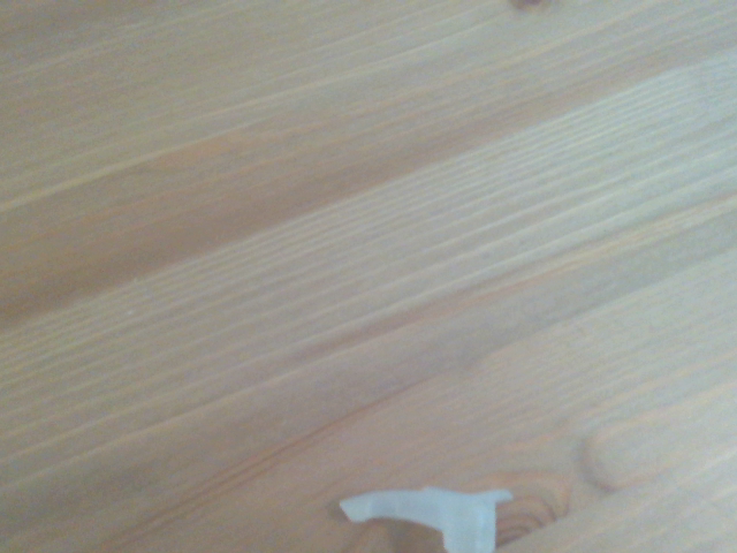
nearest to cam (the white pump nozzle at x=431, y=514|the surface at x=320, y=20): the white pump nozzle at x=431, y=514
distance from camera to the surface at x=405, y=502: 18.5 cm
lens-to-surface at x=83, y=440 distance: 18.7 cm
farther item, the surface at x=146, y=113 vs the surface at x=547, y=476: the surface at x=146, y=113
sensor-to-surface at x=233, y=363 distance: 19.5 cm
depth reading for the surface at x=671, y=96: 22.4 cm
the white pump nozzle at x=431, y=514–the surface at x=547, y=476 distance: 3.3 cm
